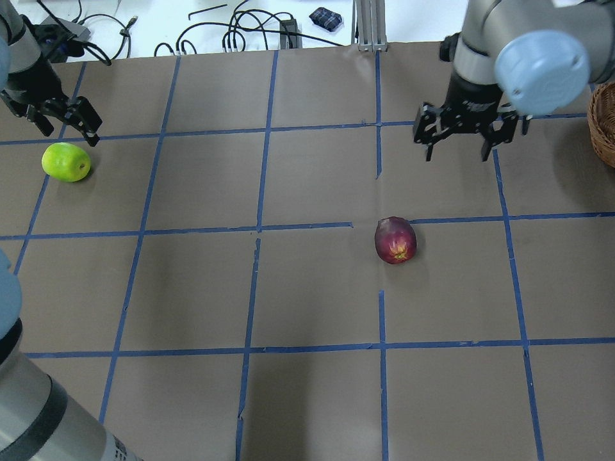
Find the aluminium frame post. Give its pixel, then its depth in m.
(368, 25), 0.999 m
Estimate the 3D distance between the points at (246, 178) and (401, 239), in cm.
37.5
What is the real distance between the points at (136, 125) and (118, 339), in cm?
49.4
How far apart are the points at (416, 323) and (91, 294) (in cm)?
62.3
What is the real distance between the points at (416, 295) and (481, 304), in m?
0.118
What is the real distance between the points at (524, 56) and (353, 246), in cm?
52.5
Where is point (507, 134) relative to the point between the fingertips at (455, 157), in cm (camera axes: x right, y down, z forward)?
6.6, -2.4, -6.1
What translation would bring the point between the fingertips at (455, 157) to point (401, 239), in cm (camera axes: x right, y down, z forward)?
-8.5, 13.6, 6.0
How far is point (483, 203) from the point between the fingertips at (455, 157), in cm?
19.4
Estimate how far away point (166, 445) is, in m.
0.740
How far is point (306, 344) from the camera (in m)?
0.797
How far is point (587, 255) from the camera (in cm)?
83.3
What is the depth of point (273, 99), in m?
1.033
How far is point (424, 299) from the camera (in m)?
0.814
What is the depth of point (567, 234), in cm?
85.7
